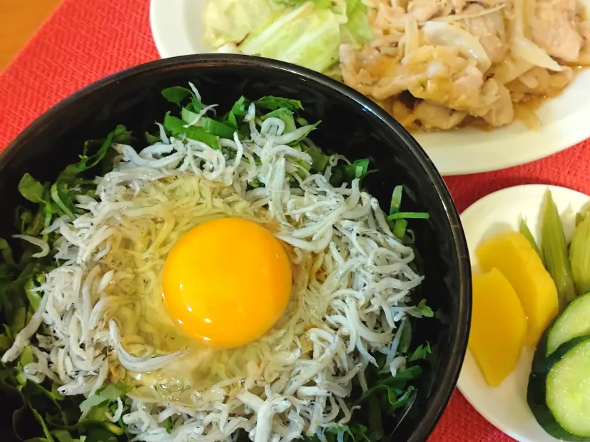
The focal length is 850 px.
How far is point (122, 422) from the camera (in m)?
0.288
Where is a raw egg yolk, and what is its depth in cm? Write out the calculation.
Location: (227, 281)
Endpoints: (178, 324), (276, 239)
Size in pixels = √((276 - 178)² + (324 - 239)²) = 130 px
Actual size ≈ 4.5 cm
Depth = focal length · actual size / size in pixels = 850 · 4.5 / 130 = 29.4 cm
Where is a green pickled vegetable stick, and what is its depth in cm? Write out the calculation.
Location: (556, 252)
Endpoints: (546, 192), (566, 306)
Size in pixels = √((566 - 546)² + (306 - 192)²) = 116 px
Actual size ≈ 4.8 cm
Depth = focal length · actual size / size in pixels = 850 · 4.8 / 116 = 35.2 cm
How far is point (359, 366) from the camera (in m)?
0.297
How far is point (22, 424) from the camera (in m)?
0.279
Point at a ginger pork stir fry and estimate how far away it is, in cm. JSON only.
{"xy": [465, 23], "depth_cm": 39.0}
